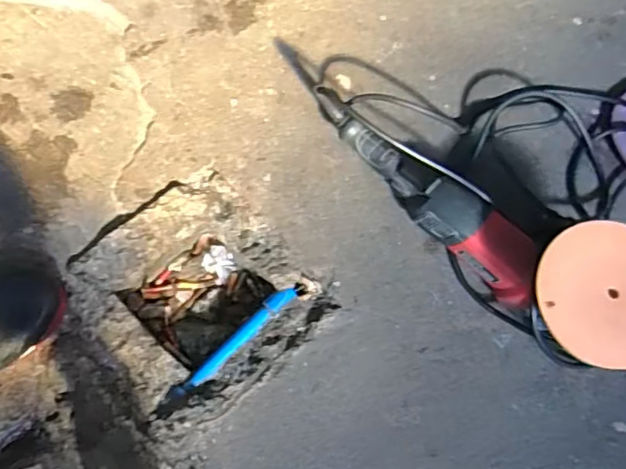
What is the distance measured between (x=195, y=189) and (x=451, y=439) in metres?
0.434

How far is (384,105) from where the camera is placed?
774mm

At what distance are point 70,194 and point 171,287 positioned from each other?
170mm

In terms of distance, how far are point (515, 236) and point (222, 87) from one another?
0.418 metres

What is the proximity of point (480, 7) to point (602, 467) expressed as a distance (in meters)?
0.619

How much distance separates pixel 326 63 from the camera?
796 mm

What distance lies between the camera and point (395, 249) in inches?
28.52

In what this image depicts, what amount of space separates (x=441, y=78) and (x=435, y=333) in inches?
13.63

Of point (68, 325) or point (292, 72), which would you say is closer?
point (68, 325)

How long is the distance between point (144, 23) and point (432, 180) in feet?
1.459

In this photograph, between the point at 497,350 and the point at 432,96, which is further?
the point at 432,96

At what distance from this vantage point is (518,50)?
0.813m

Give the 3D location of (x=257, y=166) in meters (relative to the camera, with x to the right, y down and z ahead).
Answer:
(-0.071, -0.087, 0.752)

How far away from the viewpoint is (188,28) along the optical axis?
0.801 metres

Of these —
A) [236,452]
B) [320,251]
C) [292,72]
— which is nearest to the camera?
[236,452]

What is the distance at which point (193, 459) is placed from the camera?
24.85 inches

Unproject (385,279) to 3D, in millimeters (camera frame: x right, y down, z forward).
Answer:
(89, 56, 711)

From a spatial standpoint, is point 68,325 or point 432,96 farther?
point 432,96

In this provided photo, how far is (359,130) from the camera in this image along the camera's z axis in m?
0.706

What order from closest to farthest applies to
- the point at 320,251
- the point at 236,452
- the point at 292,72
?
the point at 236,452
the point at 320,251
the point at 292,72

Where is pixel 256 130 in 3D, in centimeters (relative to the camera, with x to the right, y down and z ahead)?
(-7.4, -13.5, 76.8)

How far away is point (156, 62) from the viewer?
78.7 centimetres

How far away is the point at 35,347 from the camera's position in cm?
67.1
